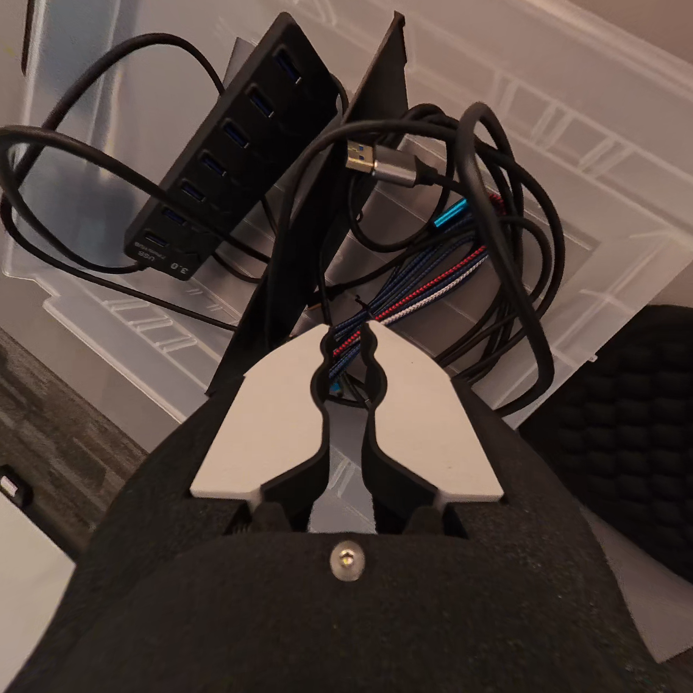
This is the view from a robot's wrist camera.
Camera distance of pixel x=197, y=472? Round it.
That's 7 centimeters.

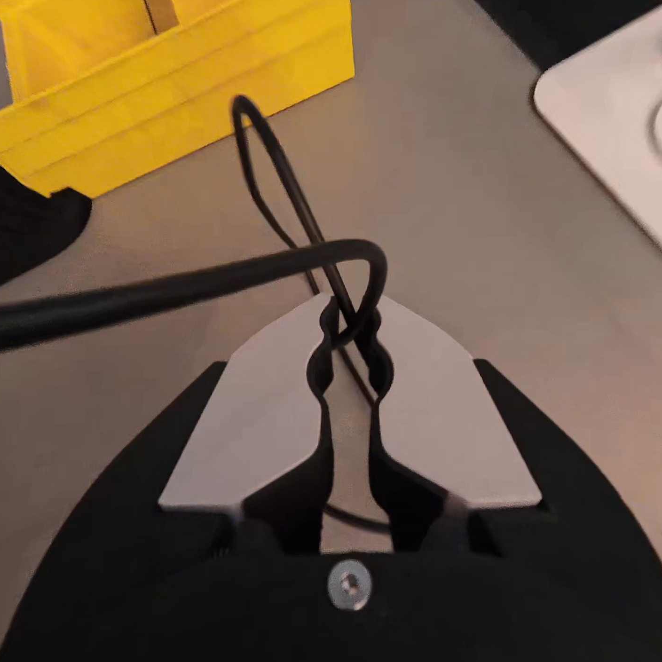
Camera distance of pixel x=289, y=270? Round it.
That's 8 centimeters.

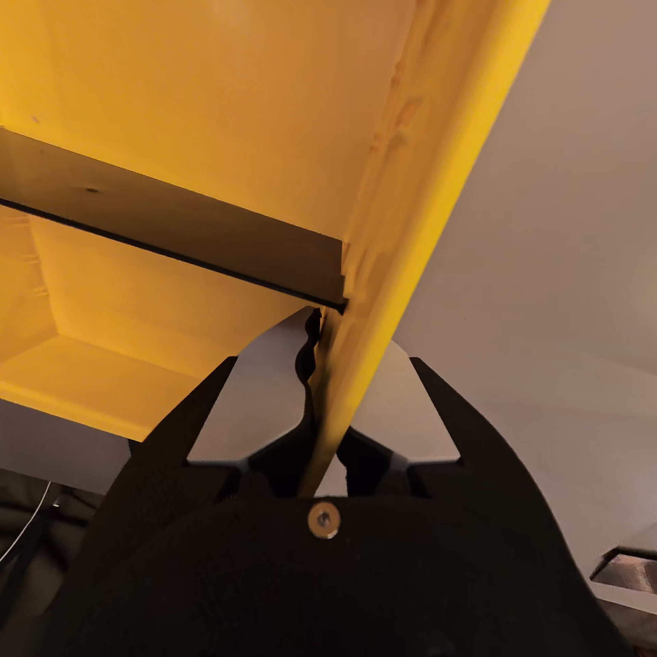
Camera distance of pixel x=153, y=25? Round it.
That's 11 centimeters.

